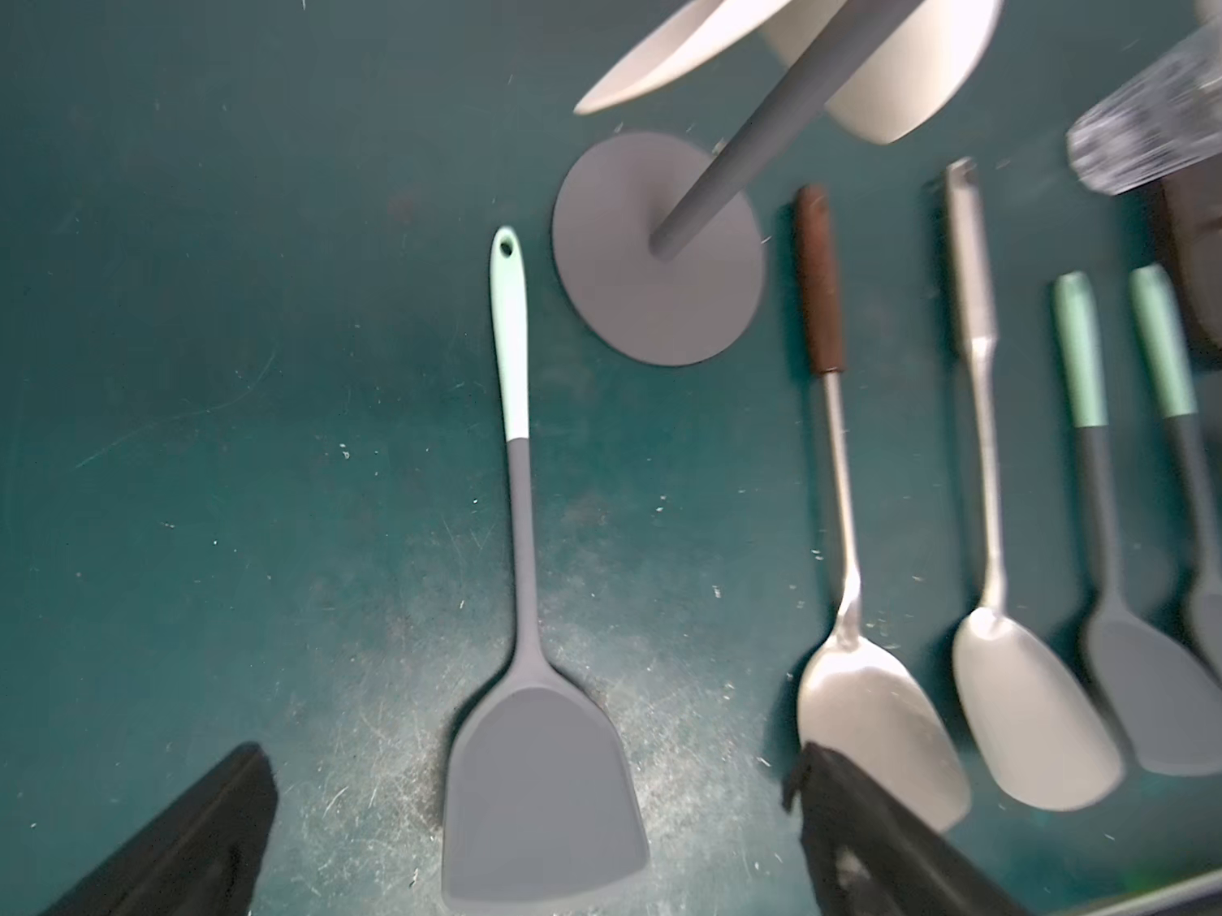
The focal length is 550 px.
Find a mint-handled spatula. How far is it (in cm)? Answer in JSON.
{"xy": [1168, 725], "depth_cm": 33.4}
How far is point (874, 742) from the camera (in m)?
0.325
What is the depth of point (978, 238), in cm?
37.1
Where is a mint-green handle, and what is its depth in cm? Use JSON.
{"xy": [1071, 295], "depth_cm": 39.6}
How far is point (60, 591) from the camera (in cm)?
24.6
